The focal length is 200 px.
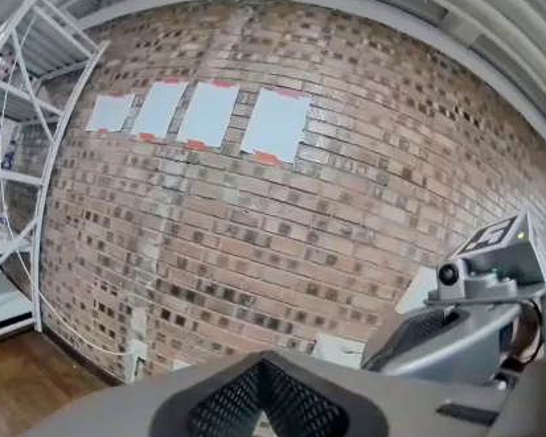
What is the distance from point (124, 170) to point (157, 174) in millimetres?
190

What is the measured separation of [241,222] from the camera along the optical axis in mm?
732

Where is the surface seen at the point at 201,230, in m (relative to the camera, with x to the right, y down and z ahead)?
(-0.272, 0.041, 0.732)

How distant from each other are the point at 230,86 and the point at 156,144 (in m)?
0.401

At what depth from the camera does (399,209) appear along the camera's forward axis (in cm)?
72.2

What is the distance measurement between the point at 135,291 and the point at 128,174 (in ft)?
1.716

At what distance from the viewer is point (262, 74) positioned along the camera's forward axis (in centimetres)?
79.4

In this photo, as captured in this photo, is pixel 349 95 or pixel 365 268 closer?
pixel 365 268

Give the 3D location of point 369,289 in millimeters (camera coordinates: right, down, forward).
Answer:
(373, 261, 694)

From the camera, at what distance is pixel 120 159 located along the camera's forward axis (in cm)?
77.7

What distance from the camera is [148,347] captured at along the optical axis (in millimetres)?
677

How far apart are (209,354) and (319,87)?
3.945ft

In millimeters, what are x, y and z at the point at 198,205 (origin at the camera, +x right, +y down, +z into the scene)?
(-284, -56, 743)

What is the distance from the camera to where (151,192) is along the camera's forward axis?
29.74 inches

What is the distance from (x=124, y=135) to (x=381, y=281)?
1.286 metres

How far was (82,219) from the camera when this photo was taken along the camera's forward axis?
2.478 feet

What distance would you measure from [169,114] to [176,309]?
0.850 meters

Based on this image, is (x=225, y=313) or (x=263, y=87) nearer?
(x=225, y=313)

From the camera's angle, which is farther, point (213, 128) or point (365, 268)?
point (213, 128)

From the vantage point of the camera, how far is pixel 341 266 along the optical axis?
0.706 meters

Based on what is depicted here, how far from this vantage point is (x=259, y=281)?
0.706 meters
